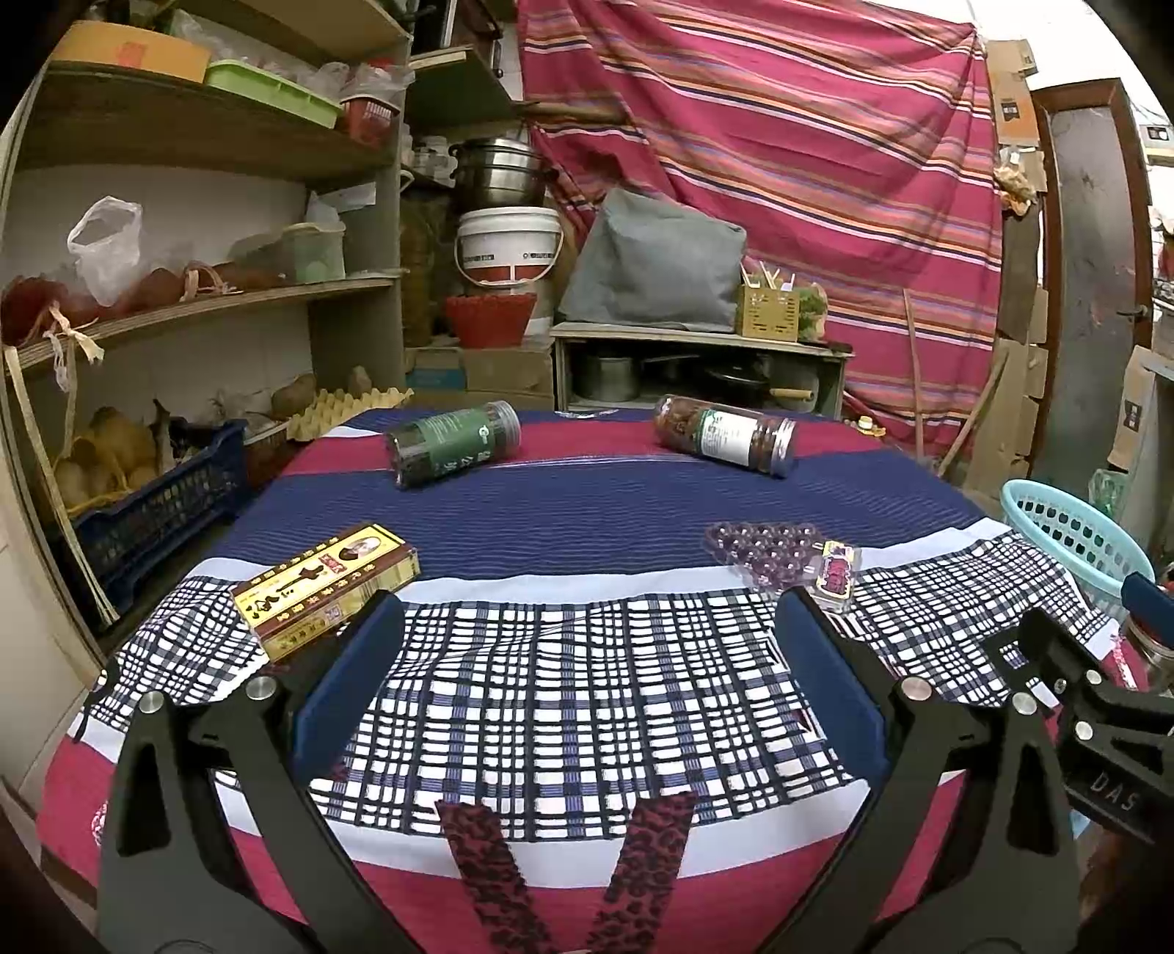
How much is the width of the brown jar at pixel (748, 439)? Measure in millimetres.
I'd estimate 55 mm.
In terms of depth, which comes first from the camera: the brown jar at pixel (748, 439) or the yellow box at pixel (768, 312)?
Going with the brown jar.
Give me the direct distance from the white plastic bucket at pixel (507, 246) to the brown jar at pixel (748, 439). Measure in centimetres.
roughly 97.3 cm
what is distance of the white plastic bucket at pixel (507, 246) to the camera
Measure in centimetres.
Around 111.3 cm.
